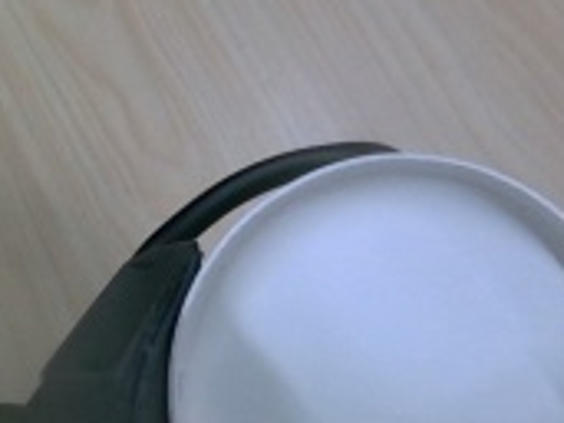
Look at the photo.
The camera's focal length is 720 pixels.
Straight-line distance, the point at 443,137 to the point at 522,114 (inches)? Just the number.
1.4
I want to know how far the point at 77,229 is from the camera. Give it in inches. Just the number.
11.2
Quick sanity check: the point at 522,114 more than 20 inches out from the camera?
No
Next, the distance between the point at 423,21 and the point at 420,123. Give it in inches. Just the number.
2.0
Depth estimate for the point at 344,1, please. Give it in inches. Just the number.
12.6
